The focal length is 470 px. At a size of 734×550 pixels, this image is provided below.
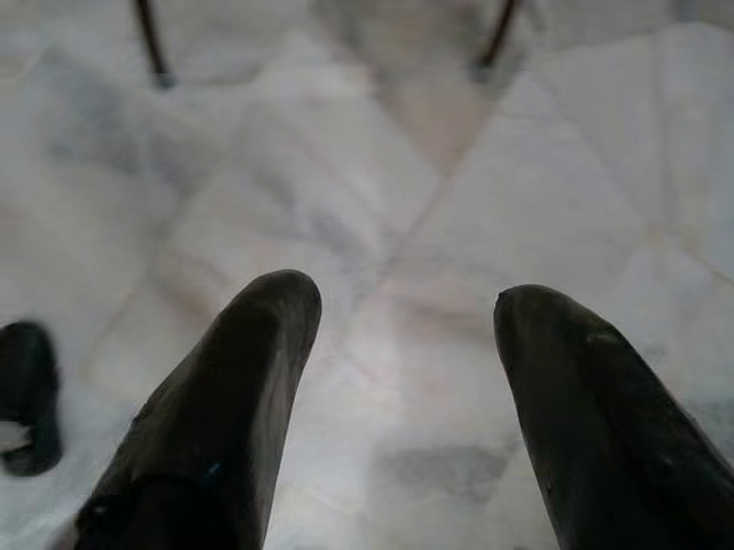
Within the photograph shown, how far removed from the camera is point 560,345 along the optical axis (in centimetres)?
7.3

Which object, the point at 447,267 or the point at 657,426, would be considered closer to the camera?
the point at 657,426

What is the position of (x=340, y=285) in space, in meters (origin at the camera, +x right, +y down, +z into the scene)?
(-0.035, 0.025, 0.648)

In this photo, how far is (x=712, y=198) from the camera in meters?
0.841

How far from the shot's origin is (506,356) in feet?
0.320

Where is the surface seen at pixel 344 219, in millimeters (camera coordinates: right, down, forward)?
(-29, -70, 651)

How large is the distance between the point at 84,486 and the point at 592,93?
1019mm

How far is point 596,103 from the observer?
32.46 inches

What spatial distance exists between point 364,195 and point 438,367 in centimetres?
27.4

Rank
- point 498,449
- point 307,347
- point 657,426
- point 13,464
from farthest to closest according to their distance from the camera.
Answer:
point 498,449 > point 13,464 > point 307,347 > point 657,426

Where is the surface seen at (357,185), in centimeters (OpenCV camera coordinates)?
(-1.1, -12.1, 65.6)

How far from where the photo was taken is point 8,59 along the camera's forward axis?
60.1 centimetres

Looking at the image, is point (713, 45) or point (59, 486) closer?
point (59, 486)

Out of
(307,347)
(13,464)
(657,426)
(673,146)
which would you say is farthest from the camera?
(673,146)

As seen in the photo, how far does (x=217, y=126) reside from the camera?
0.628 m

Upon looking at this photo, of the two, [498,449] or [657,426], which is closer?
[657,426]

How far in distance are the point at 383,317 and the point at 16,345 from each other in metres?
0.469

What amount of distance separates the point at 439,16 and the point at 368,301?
480 millimetres

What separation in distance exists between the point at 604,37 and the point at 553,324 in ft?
3.221

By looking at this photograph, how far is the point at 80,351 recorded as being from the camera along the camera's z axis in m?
0.589

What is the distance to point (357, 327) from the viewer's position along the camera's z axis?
650 millimetres

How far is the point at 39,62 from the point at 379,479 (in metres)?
0.739

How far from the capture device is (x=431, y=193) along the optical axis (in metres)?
0.671
